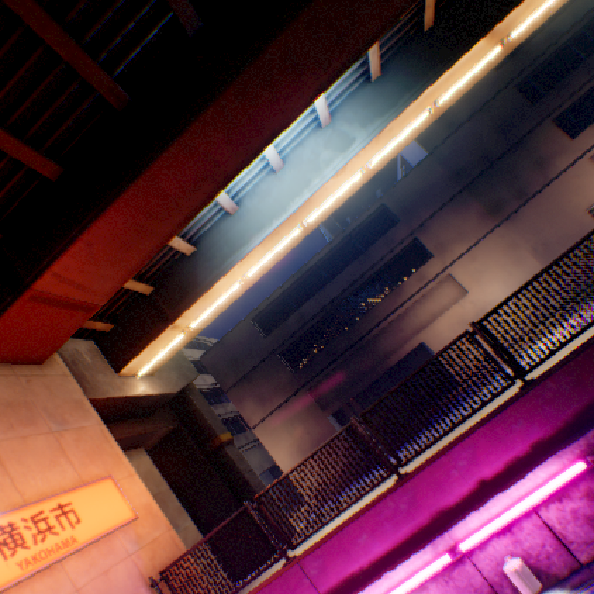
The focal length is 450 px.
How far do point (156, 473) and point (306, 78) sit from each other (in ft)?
45.1

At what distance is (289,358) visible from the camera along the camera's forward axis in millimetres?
29895

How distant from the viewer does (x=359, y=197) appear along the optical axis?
56.7 m

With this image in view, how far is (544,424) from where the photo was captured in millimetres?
6651

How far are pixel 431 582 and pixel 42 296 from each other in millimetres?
8508

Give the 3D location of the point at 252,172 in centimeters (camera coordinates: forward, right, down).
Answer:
(1319, -129, -343)

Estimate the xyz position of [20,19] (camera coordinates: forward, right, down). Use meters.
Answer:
(6.77, -3.94, -3.89)

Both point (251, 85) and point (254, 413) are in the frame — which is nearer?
point (251, 85)

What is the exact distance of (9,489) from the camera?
7143mm

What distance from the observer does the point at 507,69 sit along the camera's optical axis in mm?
28836

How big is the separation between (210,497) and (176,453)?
220 cm

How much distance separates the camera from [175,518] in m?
14.8

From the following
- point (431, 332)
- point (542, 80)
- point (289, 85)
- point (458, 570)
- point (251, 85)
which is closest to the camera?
point (458, 570)

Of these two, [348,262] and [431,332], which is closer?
[431,332]

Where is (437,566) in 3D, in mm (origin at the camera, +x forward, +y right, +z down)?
(6303, 2065, 3995)

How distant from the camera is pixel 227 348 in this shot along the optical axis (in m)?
29.9

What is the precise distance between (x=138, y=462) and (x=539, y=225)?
24.6 metres

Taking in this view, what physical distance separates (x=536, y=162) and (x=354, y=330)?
14066 millimetres

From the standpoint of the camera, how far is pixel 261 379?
95.1 ft

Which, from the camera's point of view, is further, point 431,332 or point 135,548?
point 431,332

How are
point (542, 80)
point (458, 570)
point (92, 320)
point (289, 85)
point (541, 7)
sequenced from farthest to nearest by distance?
1. point (542, 80)
2. point (541, 7)
3. point (92, 320)
4. point (289, 85)
5. point (458, 570)

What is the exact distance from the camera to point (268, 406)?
93.8 ft

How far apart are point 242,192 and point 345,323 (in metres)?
17.2
